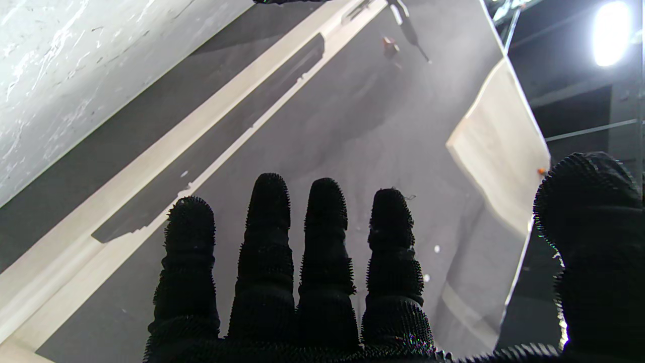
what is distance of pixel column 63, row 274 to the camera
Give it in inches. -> 14.8 inches
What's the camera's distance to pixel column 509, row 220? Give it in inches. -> 39.4 inches
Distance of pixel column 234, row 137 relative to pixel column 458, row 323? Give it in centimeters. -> 81.3 centimeters
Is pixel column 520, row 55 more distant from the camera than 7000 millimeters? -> no
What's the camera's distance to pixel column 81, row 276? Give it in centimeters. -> 38.6 centimeters
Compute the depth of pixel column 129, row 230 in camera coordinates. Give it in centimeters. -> 42.2 centimeters
